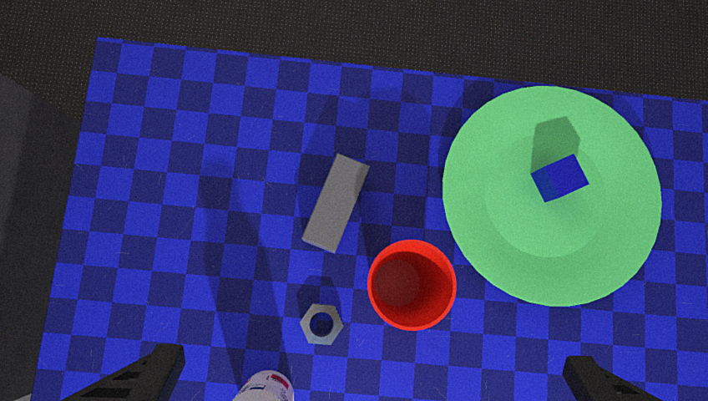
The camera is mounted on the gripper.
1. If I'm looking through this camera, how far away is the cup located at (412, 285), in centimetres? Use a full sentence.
The camera is separated from the cup located at (412, 285) by 51.0cm.
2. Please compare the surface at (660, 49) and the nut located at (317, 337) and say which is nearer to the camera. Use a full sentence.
Comparing how far the surface at (660, 49) and the nut located at (317, 337) are from the camera, the nearer is the nut located at (317, 337).
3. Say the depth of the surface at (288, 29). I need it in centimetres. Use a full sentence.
The surface at (288, 29) has a depth from the camera of 132.4cm.
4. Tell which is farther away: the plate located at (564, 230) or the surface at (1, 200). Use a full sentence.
Of the pair the plate located at (564, 230) and the surface at (1, 200), the one farther out is the surface at (1, 200).
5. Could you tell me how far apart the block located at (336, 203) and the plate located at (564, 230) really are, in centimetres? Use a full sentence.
The vector from the block located at (336, 203) to the plate located at (564, 230) has a length of 25.7cm.
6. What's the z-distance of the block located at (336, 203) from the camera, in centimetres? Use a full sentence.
The z-distance from the camera to the block located at (336, 203) is 47.8cm.
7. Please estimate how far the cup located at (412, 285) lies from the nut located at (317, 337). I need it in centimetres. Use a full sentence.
The estimated distance from the nut located at (317, 337) to the cup located at (412, 285) is 11.3cm.
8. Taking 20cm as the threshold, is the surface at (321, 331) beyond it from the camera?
yes
